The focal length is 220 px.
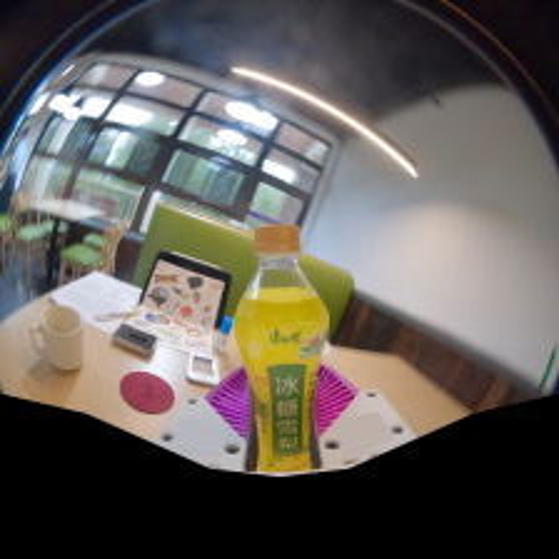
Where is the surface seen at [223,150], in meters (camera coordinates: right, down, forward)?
(-0.810, -1.792, 2.618)

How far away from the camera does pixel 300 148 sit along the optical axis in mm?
2966

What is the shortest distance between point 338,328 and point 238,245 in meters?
0.923

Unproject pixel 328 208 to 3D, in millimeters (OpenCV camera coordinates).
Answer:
(635, -938, 2781)

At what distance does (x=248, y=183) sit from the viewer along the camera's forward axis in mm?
2874

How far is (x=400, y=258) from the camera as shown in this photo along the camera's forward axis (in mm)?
1415

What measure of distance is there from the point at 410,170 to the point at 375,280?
2.914 feet

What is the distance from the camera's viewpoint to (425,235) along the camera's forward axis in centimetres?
122.6

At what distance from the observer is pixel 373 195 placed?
1907mm

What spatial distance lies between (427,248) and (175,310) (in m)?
1.439

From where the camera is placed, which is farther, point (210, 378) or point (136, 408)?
point (210, 378)

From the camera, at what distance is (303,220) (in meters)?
3.268

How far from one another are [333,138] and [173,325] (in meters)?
3.560

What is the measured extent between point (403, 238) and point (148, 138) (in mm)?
3293

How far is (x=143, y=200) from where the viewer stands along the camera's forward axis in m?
2.408

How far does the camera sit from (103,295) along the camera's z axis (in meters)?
0.427

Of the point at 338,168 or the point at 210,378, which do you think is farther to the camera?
the point at 338,168

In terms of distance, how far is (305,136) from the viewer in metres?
2.916

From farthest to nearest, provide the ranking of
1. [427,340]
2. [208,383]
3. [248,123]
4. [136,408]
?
[248,123], [427,340], [208,383], [136,408]

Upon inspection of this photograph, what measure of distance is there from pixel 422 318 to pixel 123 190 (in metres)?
3.542

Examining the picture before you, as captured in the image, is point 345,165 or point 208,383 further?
point 345,165

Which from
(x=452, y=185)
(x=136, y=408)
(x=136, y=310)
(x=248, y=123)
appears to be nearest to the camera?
(x=136, y=408)

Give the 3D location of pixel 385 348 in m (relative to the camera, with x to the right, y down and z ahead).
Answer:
(0.586, 0.391, 1.078)
